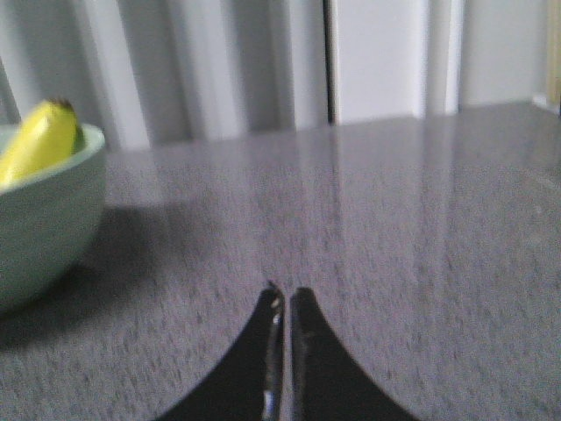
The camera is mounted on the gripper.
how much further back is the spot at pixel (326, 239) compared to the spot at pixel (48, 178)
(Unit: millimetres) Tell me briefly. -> About 97 mm.
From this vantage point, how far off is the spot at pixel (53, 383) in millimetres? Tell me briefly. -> Roughly 214 mm.
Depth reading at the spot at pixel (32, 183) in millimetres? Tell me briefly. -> Its depth is about 216 mm.
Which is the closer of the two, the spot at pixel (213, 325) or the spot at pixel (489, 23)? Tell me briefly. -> The spot at pixel (213, 325), it seems.
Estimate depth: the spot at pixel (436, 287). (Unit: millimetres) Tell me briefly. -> I'd say 254 mm.
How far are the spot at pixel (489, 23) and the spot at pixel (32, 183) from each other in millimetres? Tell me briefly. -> 614 mm
